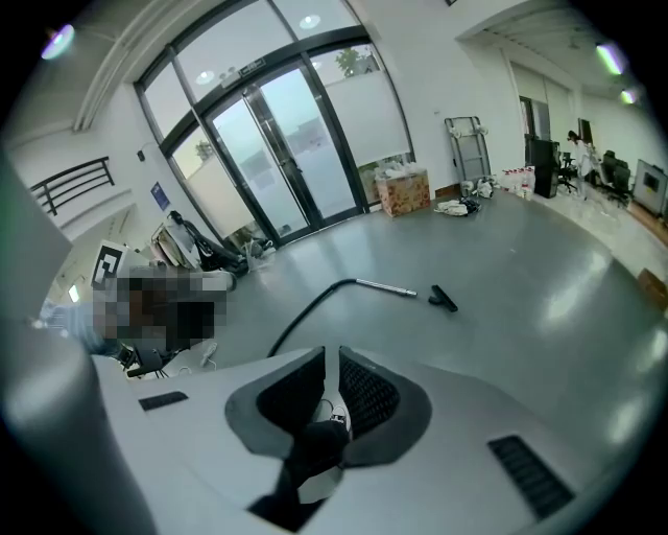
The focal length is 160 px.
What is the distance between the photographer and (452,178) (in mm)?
1766

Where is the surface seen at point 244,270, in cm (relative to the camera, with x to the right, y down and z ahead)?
(-145.1, 2.9, 242.6)

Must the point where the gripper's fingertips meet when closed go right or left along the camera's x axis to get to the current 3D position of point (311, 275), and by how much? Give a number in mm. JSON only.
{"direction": "left", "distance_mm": 212}

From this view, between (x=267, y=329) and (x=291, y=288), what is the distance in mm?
473

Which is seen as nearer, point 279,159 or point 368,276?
point 368,276

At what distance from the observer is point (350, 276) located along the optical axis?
1.390 metres

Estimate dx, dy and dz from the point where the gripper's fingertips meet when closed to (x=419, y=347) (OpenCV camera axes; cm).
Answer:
(46.4, 36.6, 62.4)

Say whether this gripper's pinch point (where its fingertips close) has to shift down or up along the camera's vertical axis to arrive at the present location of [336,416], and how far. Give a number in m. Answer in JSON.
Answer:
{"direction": "down", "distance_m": 0.658}

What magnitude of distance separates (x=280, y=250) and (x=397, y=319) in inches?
84.41

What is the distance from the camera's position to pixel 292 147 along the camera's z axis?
5.857 ft

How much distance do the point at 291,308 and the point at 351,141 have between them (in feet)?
7.144

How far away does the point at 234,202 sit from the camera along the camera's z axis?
7.101 feet

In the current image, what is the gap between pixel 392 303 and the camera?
1.015 metres

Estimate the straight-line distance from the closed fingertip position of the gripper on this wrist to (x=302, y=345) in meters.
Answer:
1.039

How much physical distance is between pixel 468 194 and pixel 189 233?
4038 millimetres

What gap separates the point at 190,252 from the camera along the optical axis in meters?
1.877

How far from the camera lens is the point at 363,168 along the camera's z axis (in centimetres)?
200.5

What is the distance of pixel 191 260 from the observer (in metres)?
1.864

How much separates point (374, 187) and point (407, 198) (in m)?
0.582

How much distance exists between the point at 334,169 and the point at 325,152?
0.893 ft

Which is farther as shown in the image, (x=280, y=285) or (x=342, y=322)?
(x=280, y=285)

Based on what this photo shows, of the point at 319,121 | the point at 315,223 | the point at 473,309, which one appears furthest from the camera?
the point at 315,223

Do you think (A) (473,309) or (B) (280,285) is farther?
(B) (280,285)

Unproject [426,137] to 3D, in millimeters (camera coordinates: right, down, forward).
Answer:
(1233, -1726, 1555)

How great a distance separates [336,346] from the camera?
92.0 cm

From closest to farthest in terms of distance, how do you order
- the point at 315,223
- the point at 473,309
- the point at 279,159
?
the point at 473,309 < the point at 279,159 < the point at 315,223

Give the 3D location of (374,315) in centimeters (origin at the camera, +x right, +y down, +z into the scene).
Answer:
(27.2, 30.8, 100.5)
